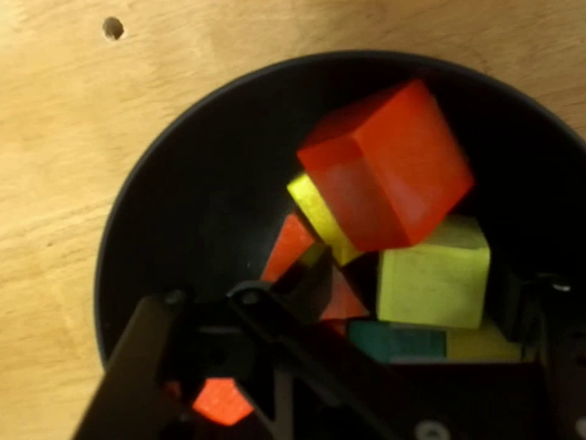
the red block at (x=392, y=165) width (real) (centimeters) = 4
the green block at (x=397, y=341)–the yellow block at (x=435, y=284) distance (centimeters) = 3
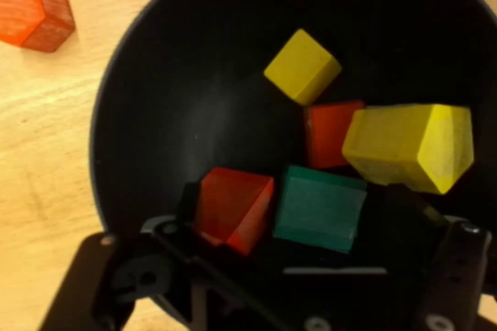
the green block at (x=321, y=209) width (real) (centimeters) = 4
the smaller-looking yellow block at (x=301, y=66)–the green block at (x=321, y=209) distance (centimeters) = 7
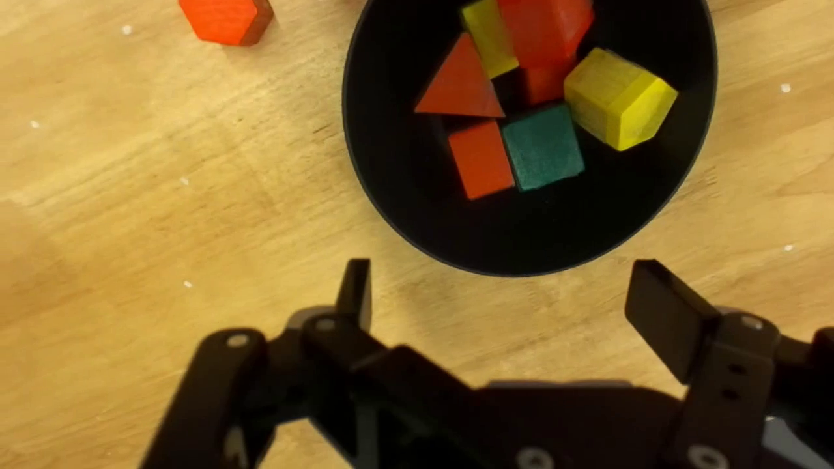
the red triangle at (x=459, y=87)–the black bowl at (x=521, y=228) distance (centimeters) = 9
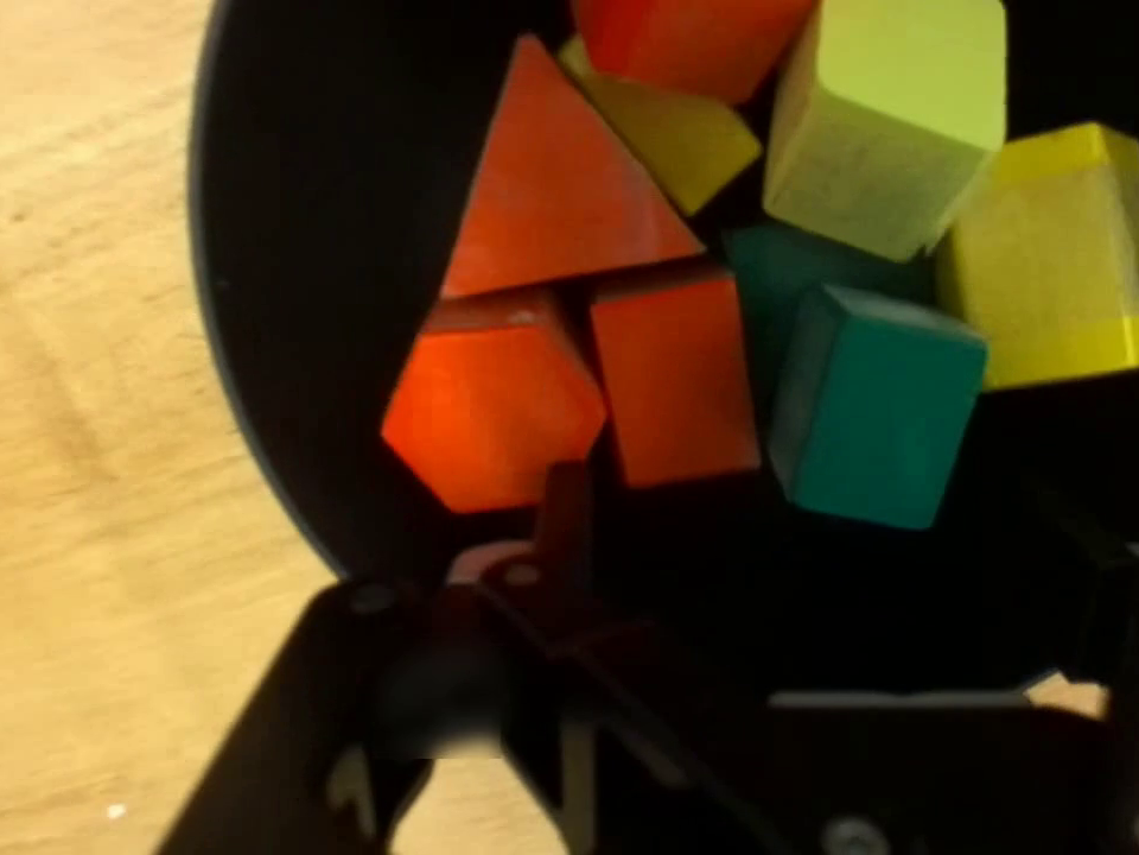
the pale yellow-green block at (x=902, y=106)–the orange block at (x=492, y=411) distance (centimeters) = 8
